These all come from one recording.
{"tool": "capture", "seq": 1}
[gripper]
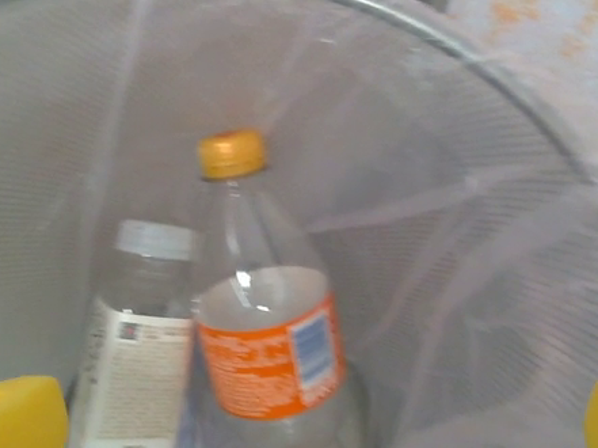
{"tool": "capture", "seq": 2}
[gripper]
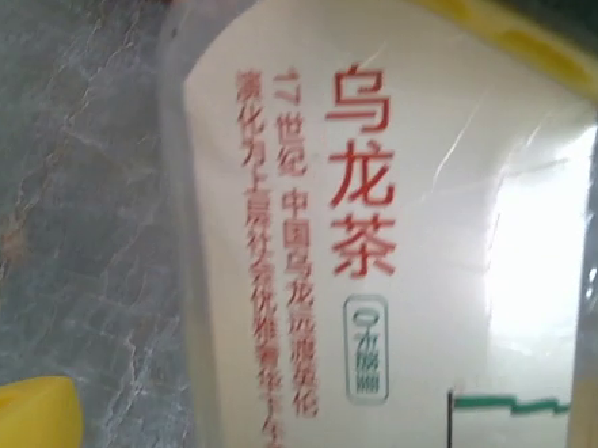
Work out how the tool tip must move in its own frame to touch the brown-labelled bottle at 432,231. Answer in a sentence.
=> I can touch the brown-labelled bottle at 432,231 with my fingertips by moving 1.2 centimetres right, 4.4 centimetres up and 1.8 centimetres back.
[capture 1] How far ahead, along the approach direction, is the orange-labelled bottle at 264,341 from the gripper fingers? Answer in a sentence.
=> Only counting the approach direction, the orange-labelled bottle at 264,341 is forward of the fingertip plane by 12.6 centimetres.
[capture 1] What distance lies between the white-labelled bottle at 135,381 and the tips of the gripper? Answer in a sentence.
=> From the fingertips, the distance to the white-labelled bottle at 135,381 comes to 19.7 centimetres.
